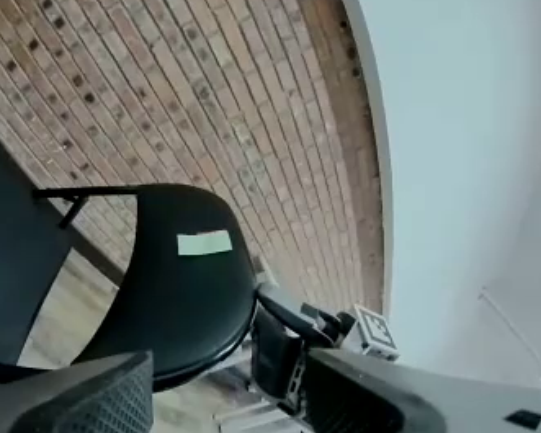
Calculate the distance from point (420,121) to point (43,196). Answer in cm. Around 128.7 cm.
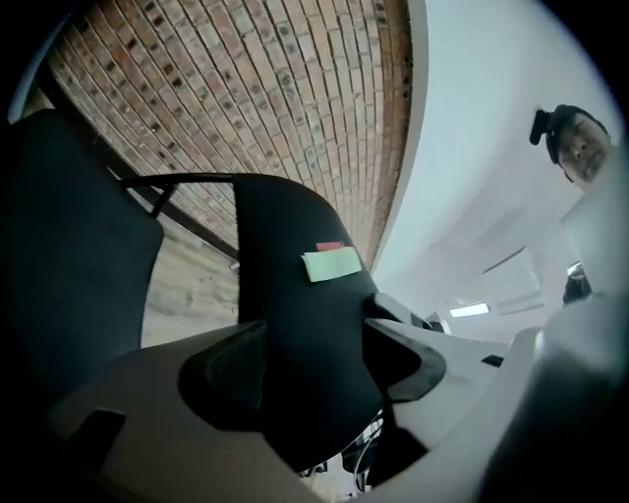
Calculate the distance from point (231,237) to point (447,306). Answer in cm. Around 408.6 cm.
